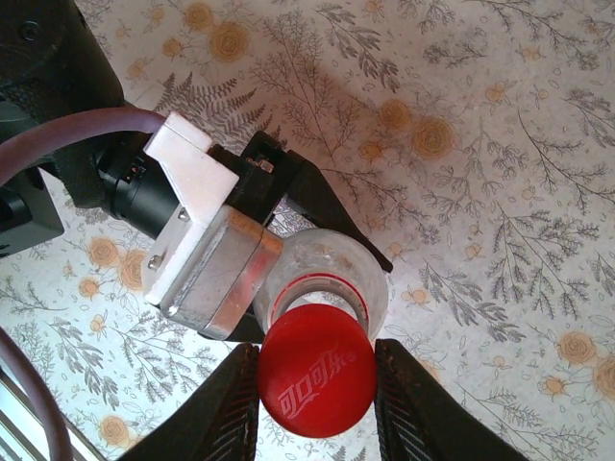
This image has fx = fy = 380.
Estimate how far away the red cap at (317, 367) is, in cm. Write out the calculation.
Physical size: about 3.2 cm
Edge pixels: (317, 303), (317, 438)
Size in pixels = 438 - 303 = 135 px
Depth = focal length * physical size / size in pixels = 380 * 3.2 / 135 = 9.0 cm
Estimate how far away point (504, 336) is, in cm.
32.5
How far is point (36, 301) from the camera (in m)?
0.38
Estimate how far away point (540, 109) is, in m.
0.33
